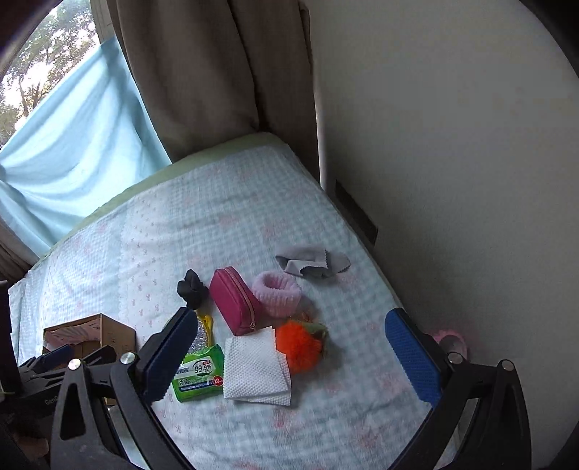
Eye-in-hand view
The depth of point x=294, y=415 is 25.8 centimetres.
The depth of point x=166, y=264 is 44.4 centimetres.
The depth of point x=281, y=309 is 32.6 centimetres.
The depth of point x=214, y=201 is 52.0 centimetres.
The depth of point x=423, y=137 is 32.0 centimetres.
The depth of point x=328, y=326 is 33.1 centimetres.
